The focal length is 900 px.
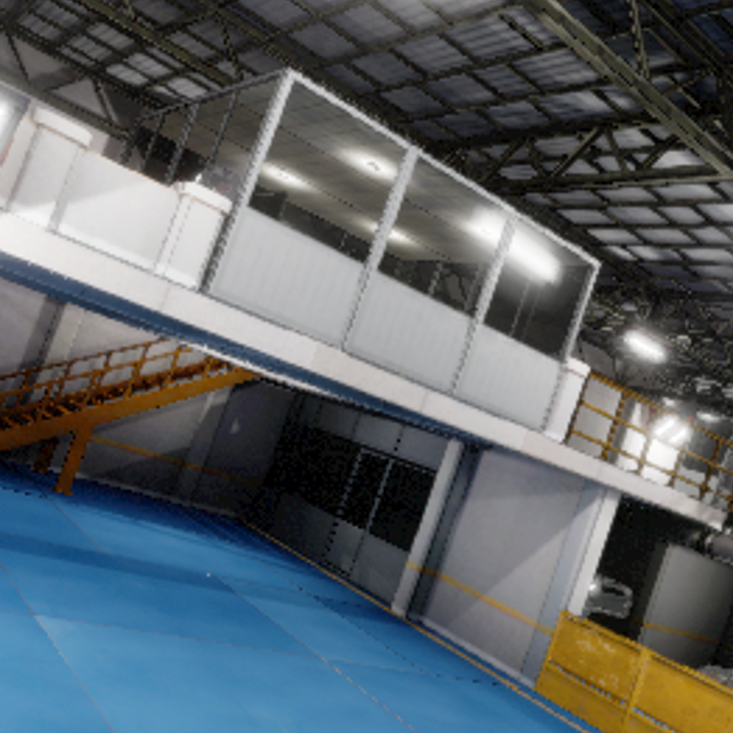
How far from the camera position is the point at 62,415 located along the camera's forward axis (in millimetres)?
19896

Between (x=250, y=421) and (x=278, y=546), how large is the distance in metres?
4.17

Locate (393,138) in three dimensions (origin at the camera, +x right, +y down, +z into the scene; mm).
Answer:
(439, -3044, 12343)

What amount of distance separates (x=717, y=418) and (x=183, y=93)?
1651 centimetres

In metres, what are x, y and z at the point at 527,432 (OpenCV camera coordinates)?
(2.64, 1.08, 14.12)

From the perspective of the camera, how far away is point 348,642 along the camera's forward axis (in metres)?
14.4

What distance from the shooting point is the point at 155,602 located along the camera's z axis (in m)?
13.1

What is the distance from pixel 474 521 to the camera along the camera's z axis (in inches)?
706

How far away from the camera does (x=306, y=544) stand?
885 inches

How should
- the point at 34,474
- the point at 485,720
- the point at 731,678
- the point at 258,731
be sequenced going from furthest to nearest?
1. the point at 34,474
2. the point at 731,678
3. the point at 485,720
4. the point at 258,731

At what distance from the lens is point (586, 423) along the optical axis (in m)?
31.5

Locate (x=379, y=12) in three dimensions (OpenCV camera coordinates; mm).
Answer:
(282, -5179, 13619)

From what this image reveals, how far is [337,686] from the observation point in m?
11.7

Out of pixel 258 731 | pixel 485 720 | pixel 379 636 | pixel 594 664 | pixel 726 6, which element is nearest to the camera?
pixel 258 731

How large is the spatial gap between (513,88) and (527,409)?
510cm

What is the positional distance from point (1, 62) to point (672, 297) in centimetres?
1624

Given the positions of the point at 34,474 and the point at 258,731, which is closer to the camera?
the point at 258,731

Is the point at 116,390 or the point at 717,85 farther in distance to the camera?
the point at 116,390

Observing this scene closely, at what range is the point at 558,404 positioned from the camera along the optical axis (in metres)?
14.4

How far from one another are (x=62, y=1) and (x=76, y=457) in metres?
9.08

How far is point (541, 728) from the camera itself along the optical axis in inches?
500

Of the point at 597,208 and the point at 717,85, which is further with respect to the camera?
the point at 597,208

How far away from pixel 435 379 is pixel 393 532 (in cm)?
1363
